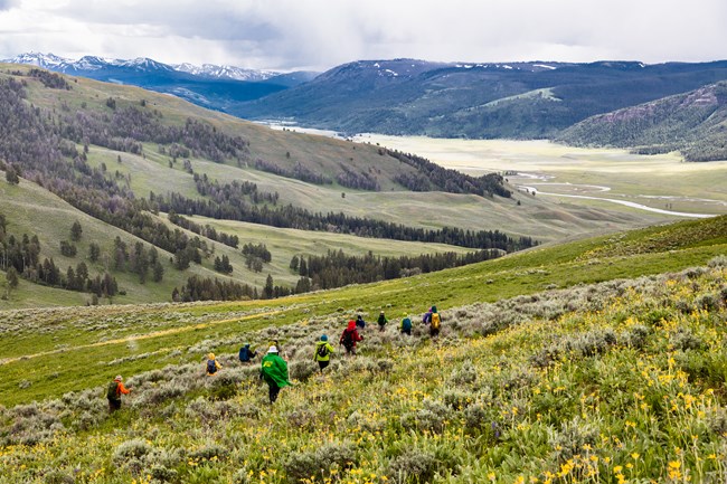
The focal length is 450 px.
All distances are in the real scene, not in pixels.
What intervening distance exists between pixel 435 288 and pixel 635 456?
140 feet

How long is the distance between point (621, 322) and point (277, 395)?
40.9 ft

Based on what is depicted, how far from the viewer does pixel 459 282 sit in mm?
50219

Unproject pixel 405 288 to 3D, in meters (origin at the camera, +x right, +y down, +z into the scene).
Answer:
(5.28, 5.91, 57.06)

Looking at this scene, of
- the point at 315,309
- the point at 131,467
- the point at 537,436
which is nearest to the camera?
the point at 537,436

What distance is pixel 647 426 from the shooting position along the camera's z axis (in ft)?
23.5

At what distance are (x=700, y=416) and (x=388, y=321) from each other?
27.1 meters

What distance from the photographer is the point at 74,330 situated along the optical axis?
5962cm

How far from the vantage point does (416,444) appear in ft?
27.0

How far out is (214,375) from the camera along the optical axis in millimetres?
23625

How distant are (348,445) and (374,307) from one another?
110ft

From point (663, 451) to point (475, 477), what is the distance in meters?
2.71

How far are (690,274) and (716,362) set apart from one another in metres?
18.1

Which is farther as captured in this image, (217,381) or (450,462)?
(217,381)

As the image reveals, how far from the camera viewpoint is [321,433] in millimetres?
10773

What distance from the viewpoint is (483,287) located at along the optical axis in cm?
4341

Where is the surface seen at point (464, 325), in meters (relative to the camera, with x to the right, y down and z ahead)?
(5.68, 4.70, 25.44)

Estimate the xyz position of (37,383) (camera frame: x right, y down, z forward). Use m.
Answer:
(-24.03, 10.47, 33.44)

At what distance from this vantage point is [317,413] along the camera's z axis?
516 inches

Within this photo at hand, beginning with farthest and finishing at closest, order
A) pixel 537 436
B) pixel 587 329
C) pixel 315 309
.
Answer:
1. pixel 315 309
2. pixel 587 329
3. pixel 537 436

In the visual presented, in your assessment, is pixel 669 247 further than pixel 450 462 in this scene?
Yes

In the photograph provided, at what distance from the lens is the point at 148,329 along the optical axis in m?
55.8

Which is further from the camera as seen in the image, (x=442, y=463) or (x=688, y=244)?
(x=688, y=244)
